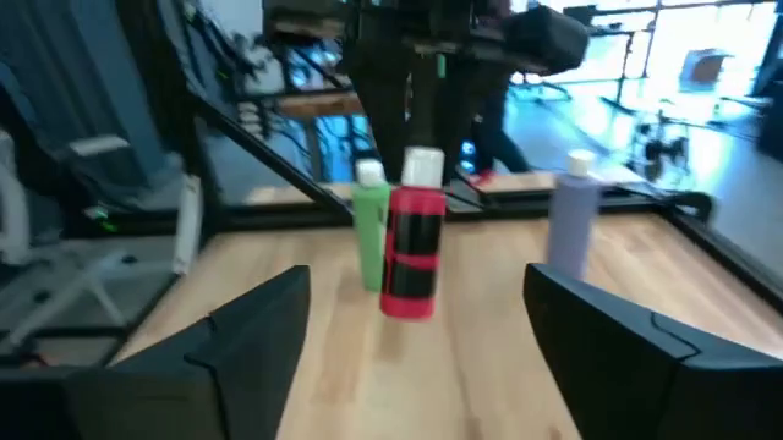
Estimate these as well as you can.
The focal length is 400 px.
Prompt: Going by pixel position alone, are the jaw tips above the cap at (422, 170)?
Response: no

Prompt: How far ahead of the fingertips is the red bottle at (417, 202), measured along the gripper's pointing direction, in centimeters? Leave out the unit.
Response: 11.4

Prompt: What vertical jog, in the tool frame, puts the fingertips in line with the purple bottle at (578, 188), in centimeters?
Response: down 7.0

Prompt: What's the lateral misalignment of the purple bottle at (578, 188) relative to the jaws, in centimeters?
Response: right 19.7

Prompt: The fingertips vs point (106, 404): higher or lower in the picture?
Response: higher

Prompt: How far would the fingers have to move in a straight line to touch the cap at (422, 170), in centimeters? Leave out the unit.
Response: 12.2

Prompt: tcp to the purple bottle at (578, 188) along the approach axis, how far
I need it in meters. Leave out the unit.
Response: 0.326

